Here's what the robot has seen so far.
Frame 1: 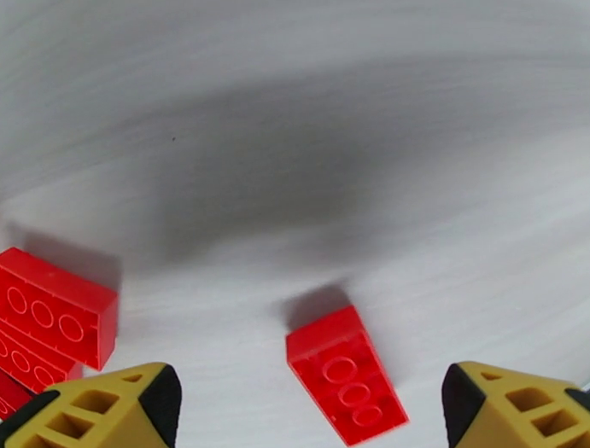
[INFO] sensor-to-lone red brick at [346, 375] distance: 12.6 centimetres
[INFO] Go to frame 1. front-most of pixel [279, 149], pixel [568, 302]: pixel [279, 149]
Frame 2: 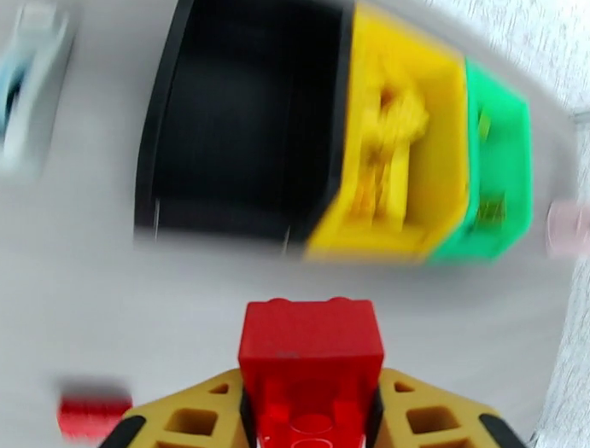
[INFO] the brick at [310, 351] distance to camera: 7.0 centimetres
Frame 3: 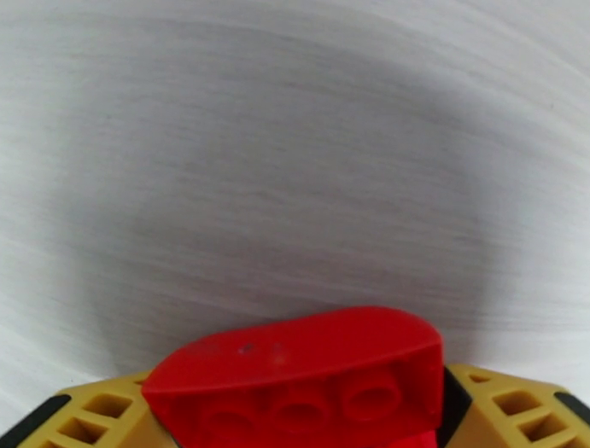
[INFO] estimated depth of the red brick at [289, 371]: 6.2 centimetres
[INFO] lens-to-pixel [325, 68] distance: 6.6 centimetres
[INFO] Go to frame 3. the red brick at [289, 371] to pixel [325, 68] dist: 5.8 centimetres
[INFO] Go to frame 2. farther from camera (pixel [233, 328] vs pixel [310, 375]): pixel [233, 328]
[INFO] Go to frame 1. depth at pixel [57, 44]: 11.0 centimetres
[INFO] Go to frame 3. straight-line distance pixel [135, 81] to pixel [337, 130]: 4.4 centimetres
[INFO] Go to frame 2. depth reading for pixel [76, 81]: 21.4 centimetres
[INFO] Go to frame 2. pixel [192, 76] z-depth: 25.2 centimetres
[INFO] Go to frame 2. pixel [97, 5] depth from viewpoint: 21.6 centimetres
